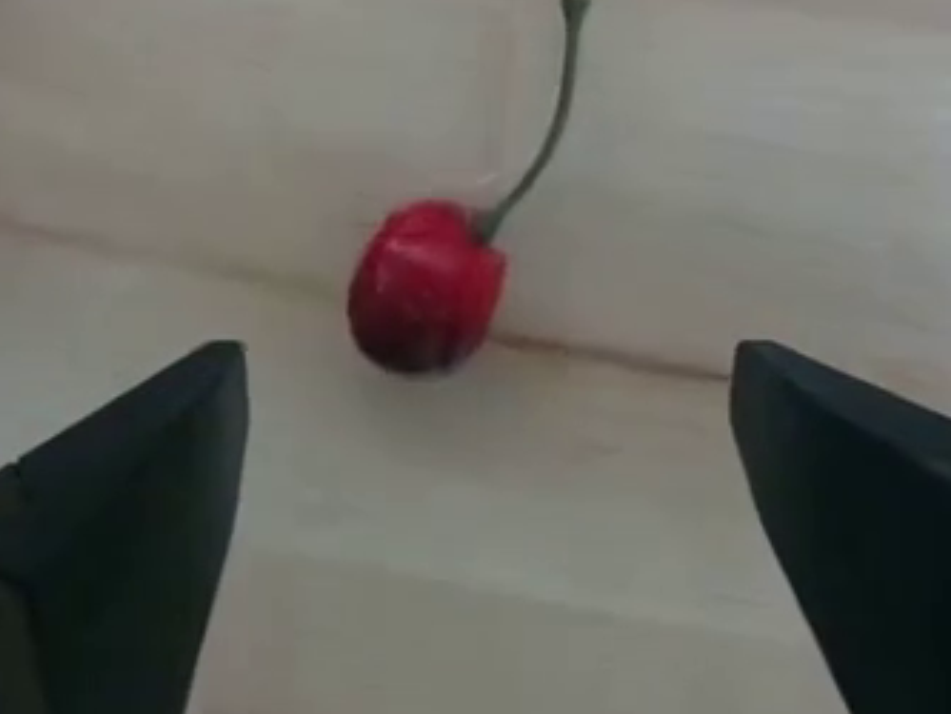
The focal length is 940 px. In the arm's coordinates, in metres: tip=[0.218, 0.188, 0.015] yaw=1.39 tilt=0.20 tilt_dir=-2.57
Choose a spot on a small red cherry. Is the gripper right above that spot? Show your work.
Small red cherry: pixel (432, 287)
Where the gripper would land: (525, 317)
Offset right in the image ≈ -0.012 m
Offset up in the image ≈ 0.008 m
Image right, in the arm's axes = (cos(yaw), sin(yaw)) = (cos(1.39), sin(1.39)) = (0.180, 0.984)
Image up, in the arm's axes = (-sin(yaw), cos(yaw)) = (-0.984, 0.180)
Move = offset right × image right + offset up × image up = -0.012 × (0.180, 0.984) + 0.008 × (-0.984, 0.180) = (-0.010, -0.010) m
Goal = tip + move = (0.218, 0.188) + (-0.010, -0.010) = (0.208, 0.178) m
Length of the move = √((-0.010)² + (-0.010)²) = 0.014 m
Lined up (within 0.02 m)? 0.014 < 0.02, so yes
